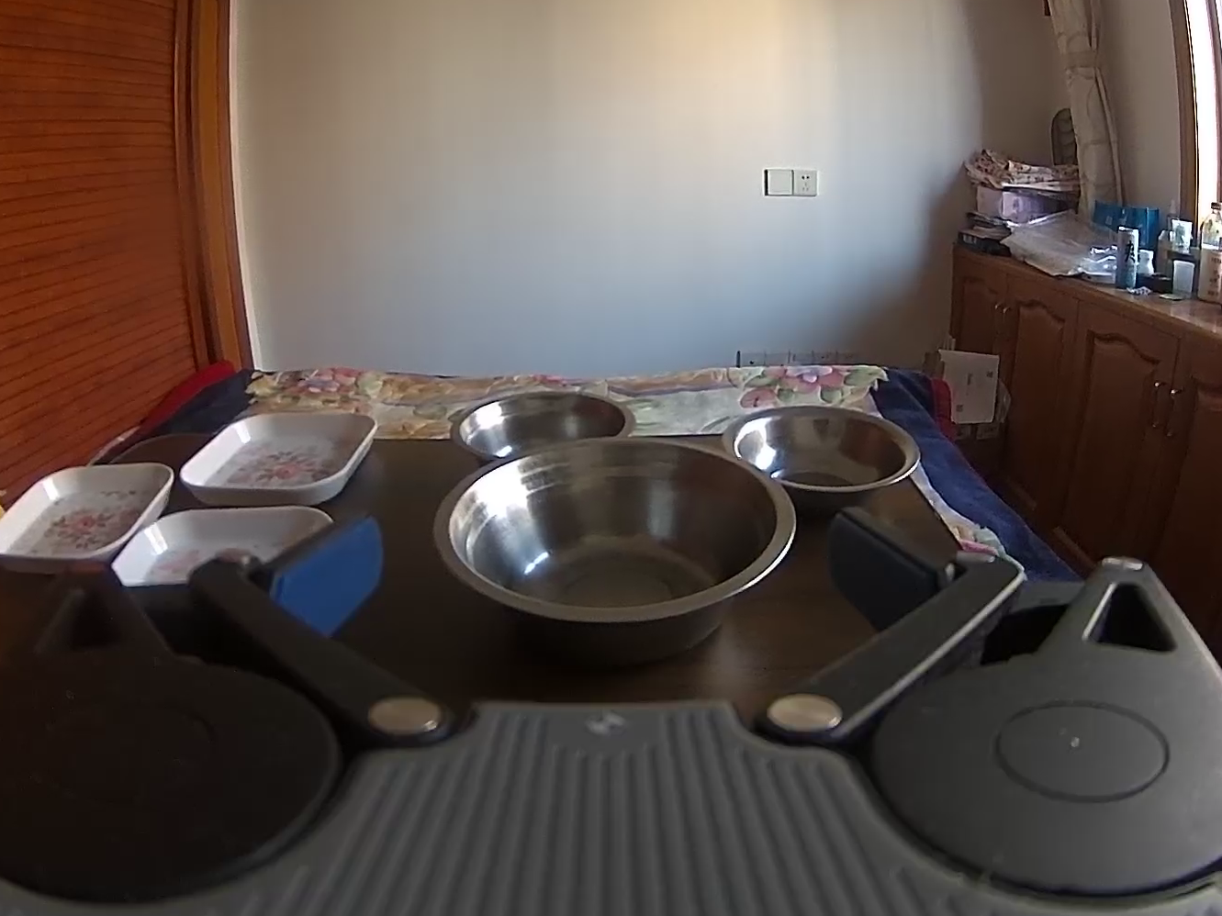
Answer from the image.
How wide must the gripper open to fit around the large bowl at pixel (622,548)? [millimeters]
153 millimeters

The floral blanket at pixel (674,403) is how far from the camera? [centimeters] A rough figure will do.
138 centimeters

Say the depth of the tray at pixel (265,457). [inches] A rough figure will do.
20 inches

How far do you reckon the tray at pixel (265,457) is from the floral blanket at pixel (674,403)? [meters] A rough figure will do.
0.96 meters

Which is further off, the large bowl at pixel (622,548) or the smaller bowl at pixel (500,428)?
the smaller bowl

